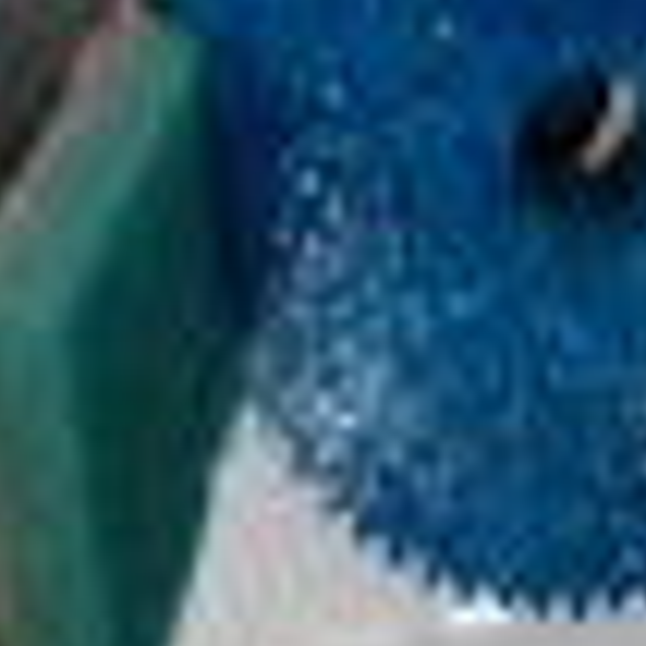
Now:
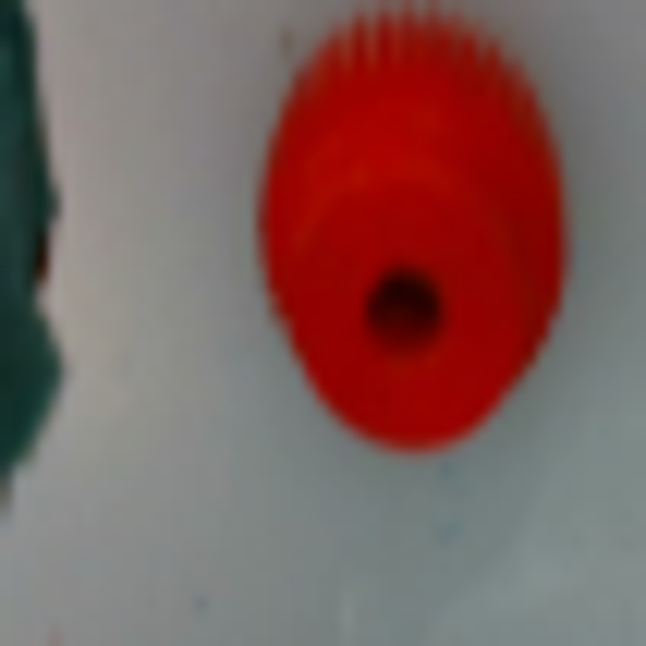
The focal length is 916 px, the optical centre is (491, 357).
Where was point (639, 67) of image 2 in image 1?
out of view
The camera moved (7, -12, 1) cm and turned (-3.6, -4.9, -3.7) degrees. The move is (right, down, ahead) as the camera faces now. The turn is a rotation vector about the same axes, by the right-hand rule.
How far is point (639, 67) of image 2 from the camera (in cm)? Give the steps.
Same point in image 1: out of view, so can't triangulate
Depth by eye ≈ 25.3 cm
